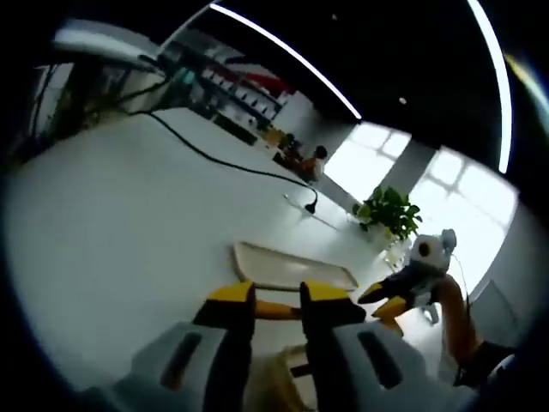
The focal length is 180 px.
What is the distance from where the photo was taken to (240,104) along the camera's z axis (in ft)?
13.288

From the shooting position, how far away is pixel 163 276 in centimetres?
9.6

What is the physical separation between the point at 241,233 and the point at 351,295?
200 mm

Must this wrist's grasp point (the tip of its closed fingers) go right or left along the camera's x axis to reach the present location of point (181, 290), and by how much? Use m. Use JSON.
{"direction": "left", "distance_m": 0.066}

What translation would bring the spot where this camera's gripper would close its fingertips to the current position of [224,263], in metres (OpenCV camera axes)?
(-0.049, 0.004, 0.027)

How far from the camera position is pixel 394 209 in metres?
0.862

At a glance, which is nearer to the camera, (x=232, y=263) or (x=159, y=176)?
(x=232, y=263)

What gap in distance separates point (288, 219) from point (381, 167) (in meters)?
3.166

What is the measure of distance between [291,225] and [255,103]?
468.2 cm

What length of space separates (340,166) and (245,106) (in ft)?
9.185

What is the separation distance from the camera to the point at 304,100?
14.747 feet

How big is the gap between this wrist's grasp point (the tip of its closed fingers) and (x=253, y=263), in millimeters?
57

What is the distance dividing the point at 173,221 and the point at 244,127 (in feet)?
9.258

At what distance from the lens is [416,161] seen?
224.2 cm

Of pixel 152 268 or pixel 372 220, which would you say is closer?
pixel 152 268

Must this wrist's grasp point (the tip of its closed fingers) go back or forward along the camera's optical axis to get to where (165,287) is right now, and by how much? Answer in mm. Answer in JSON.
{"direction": "back", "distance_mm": 33}

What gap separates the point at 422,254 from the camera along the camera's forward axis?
218 millimetres

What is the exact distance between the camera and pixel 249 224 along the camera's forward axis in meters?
0.241

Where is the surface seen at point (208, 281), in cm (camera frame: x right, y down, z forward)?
(-5.6, 6.1, 12.2)

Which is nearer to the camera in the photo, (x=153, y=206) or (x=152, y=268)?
(x=152, y=268)

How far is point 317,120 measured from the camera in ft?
15.888

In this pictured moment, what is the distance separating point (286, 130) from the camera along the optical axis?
4.694 metres

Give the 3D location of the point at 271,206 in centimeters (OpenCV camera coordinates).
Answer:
(-1.9, 0.8, 36.5)

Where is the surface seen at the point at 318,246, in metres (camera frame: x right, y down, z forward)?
(0.075, 0.088, 0.344)

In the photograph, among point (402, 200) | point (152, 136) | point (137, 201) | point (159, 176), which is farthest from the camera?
point (402, 200)

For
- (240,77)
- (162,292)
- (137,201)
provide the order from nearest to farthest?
1. (162,292)
2. (137,201)
3. (240,77)

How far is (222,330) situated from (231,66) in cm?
518.9
